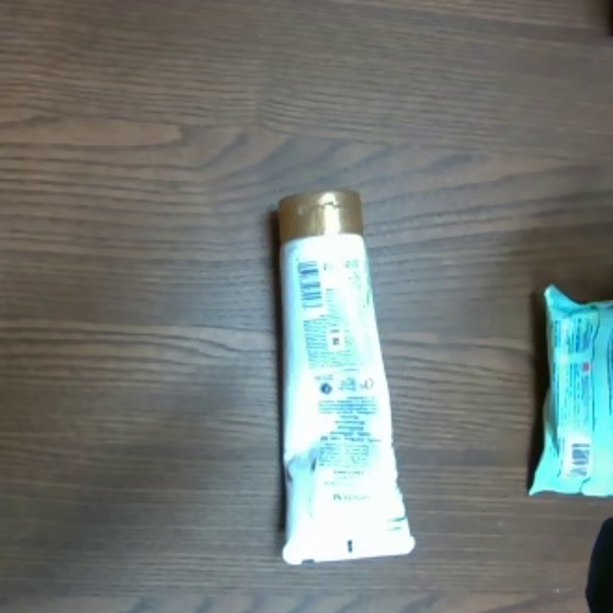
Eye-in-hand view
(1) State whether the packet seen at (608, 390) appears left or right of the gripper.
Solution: Right for the packet seen at (608, 390).
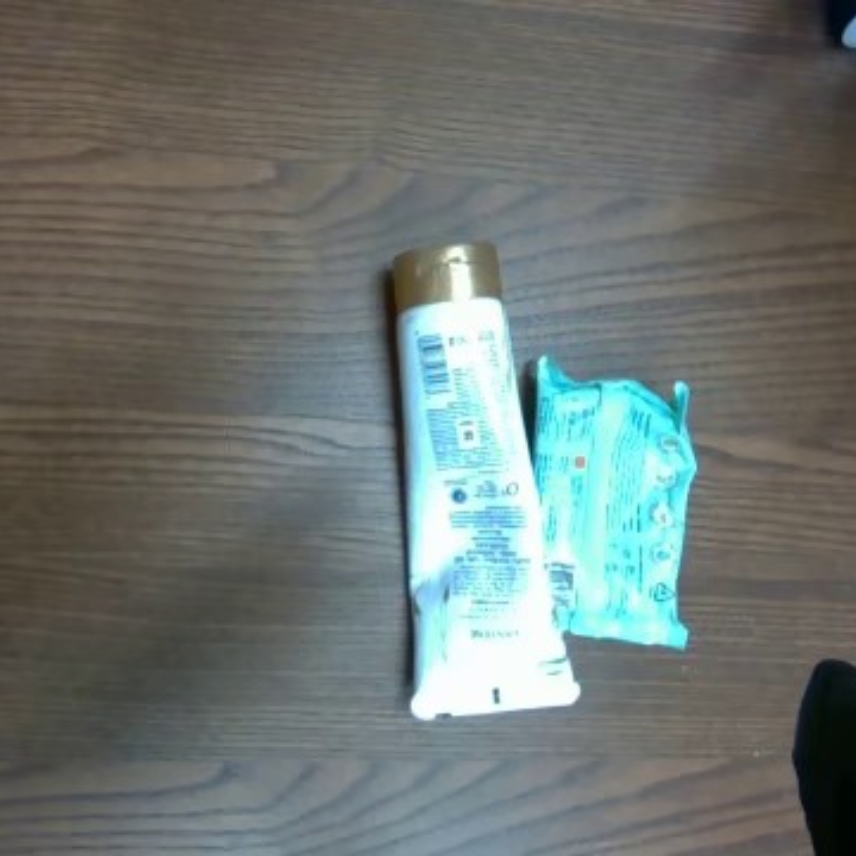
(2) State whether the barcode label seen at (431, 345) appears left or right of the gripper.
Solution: Right for the barcode label seen at (431, 345).
